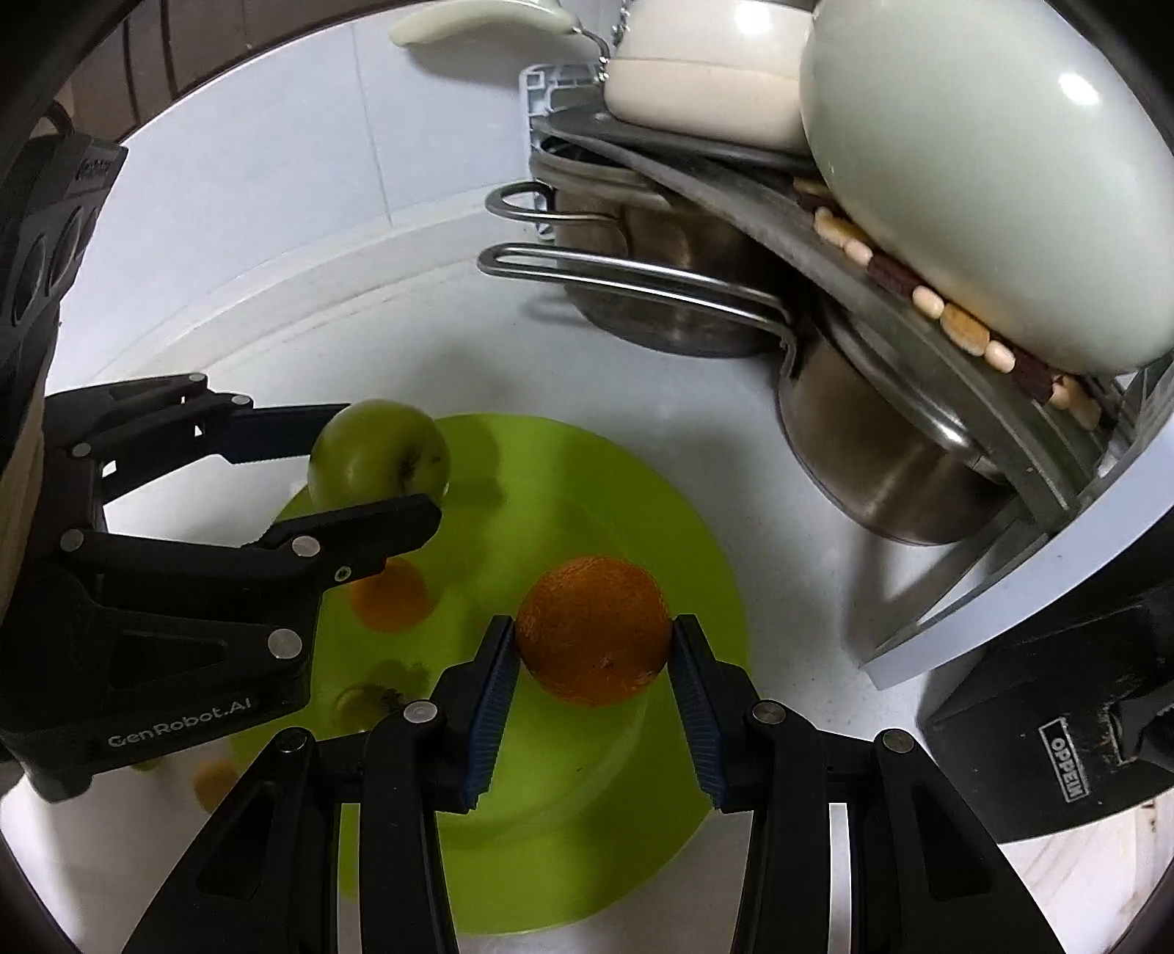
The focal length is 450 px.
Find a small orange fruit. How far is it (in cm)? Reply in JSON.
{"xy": [593, 634], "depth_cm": 10.2}
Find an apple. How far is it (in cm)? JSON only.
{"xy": [381, 448], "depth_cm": 12.2}
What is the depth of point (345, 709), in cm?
13.1
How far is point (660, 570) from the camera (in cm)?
17.4
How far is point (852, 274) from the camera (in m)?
0.100
